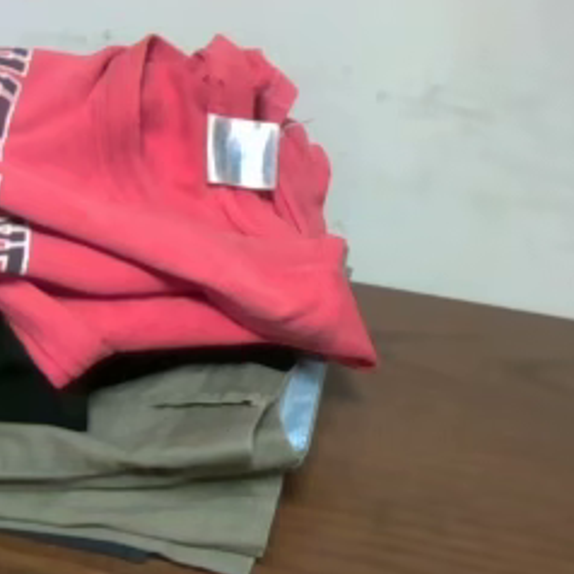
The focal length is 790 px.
- Distance of the neck label at pixel x=239, y=153 from the lens?
- Around 37.4 cm
- Determine whether the neck label at pixel x=239, y=153 is narrower than 2 cm.
- No
